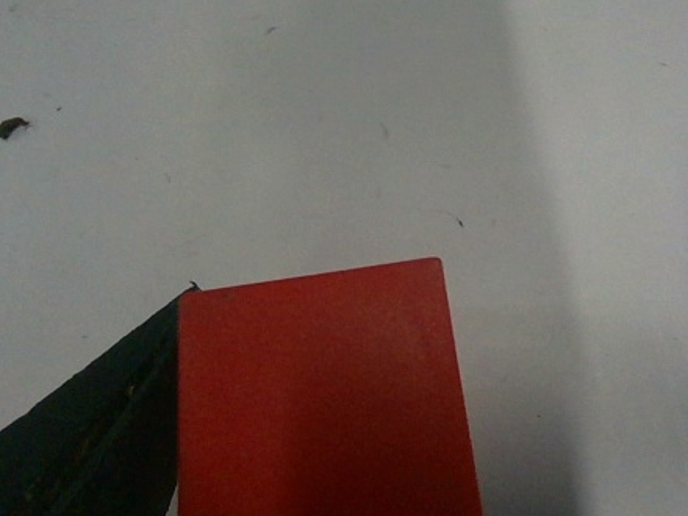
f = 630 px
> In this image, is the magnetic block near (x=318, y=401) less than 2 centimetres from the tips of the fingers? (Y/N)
N
